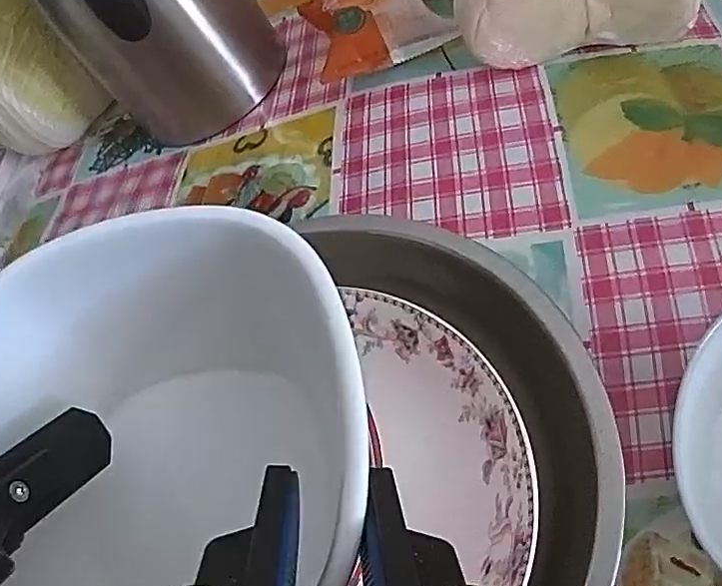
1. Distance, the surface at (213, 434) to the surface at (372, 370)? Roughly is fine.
approximately 4 in
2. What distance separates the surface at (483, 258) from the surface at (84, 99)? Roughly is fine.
approximately 15 in
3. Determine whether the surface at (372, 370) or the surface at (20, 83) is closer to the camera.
the surface at (372, 370)
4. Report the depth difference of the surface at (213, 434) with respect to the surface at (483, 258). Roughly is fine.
approximately -2 in
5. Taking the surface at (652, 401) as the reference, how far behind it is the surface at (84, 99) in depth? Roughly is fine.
approximately 9 in
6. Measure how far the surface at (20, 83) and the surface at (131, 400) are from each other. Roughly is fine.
approximately 14 in
